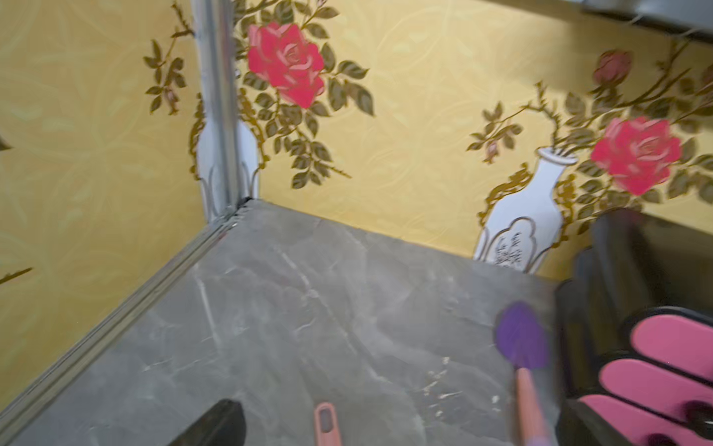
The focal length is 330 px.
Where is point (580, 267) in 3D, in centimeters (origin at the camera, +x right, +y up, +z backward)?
(31.2, -5.8, -42.7)

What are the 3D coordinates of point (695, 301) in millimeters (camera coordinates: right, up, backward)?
(303, -66, -262)

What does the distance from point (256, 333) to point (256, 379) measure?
0.198ft

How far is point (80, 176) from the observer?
0.398 meters

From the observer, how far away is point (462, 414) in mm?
357

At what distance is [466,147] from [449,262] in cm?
18.7

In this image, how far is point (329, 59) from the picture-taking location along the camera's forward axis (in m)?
0.516

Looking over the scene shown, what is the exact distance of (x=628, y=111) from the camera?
44.2 centimetres

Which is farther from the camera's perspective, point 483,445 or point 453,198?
point 453,198

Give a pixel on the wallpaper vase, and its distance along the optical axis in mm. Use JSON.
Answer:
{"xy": [517, 246], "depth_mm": 583}

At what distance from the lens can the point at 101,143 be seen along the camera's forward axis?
41.3cm

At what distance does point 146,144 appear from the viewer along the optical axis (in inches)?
18.60

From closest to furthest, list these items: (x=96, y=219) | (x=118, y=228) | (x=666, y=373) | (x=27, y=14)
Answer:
(x=666, y=373), (x=27, y=14), (x=96, y=219), (x=118, y=228)

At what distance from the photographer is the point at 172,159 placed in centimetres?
52.1

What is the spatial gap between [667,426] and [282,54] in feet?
2.147

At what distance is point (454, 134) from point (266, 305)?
1.203 feet

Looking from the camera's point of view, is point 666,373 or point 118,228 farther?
point 118,228

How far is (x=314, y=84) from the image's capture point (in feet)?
1.771
